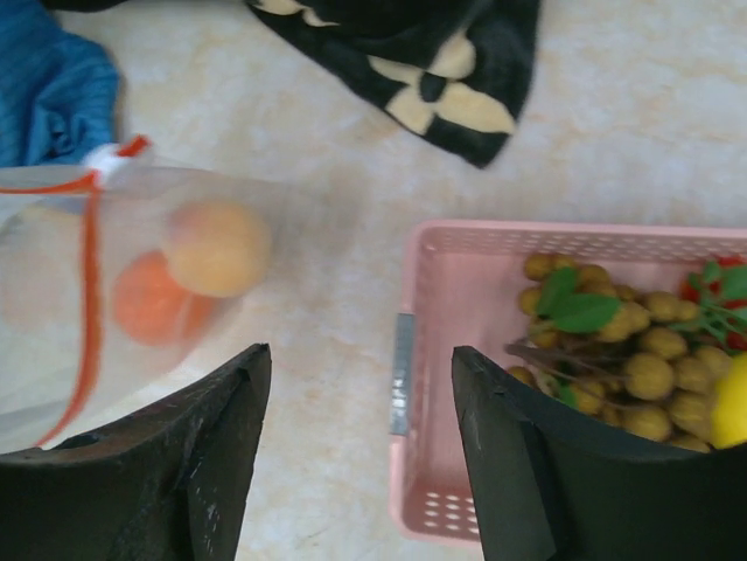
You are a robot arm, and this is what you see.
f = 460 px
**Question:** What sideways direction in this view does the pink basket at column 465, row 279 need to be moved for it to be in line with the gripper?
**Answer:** left

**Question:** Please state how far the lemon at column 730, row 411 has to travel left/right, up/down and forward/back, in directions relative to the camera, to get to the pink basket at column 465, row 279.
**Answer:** 14.6 centimetres left / 8.3 centimetres up / 10.1 centimetres forward

